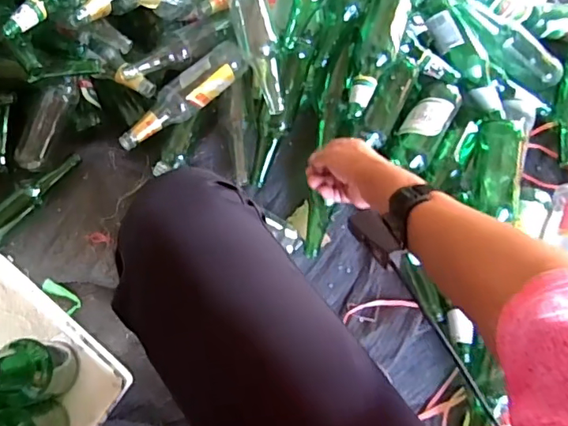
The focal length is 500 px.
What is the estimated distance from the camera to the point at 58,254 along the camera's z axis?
0.831 metres

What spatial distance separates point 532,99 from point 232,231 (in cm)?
81.8

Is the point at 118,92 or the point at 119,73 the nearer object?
the point at 119,73

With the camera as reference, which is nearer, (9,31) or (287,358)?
(287,358)

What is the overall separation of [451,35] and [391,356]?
56.4cm

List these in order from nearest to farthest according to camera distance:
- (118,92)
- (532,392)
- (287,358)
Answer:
1. (532,392)
2. (287,358)
3. (118,92)

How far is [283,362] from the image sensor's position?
427 millimetres

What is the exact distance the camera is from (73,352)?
2.188 feet

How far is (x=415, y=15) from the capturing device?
36.73 inches

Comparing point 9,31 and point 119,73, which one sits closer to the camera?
point 9,31

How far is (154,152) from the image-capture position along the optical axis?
2.910ft

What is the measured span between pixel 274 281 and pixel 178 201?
99 millimetres

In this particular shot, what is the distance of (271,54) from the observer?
0.820 meters

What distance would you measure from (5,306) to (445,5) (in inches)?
35.55

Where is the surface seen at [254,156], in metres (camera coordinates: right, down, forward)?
(-0.058, -0.102, 0.890)

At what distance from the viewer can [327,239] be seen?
0.919 metres

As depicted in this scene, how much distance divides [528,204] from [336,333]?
0.623 metres

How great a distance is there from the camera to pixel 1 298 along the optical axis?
26.39 inches

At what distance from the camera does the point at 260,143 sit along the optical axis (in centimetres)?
88.3

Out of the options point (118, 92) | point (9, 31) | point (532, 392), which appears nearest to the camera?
point (532, 392)

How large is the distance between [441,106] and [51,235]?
71.1 centimetres

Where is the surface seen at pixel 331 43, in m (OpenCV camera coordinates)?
(0.077, -0.296, 0.866)

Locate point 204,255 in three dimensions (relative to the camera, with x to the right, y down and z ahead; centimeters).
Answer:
(-6.5, 3.2, 39.0)
